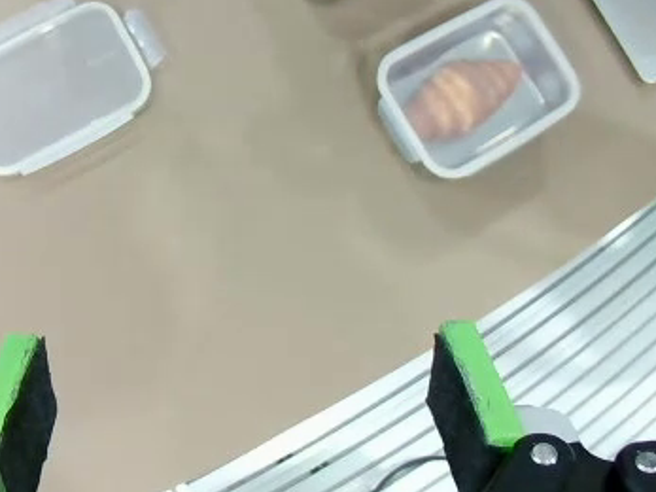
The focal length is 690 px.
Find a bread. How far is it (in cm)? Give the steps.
Pixel: (462, 97)
Edges: (438, 70), (486, 118)
Size in pixels = sqrt((486 - 438)**2 + (118 - 70)**2) = 68 px
True size ~ 6.6 cm
Depth = focal length * true size / size in pixels = 690 * 6.6 / 68 = 67.0 cm
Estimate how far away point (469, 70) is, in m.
0.644
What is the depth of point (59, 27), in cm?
67.4
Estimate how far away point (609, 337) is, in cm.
76.1
